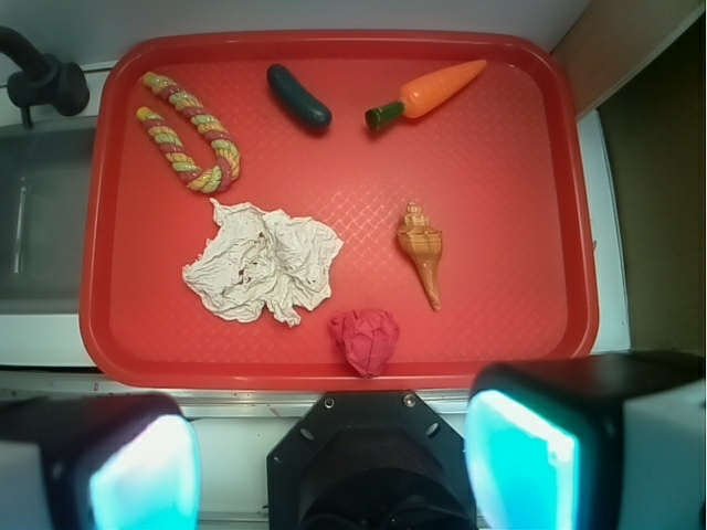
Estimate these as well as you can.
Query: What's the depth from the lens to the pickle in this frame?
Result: approximately 29.7cm
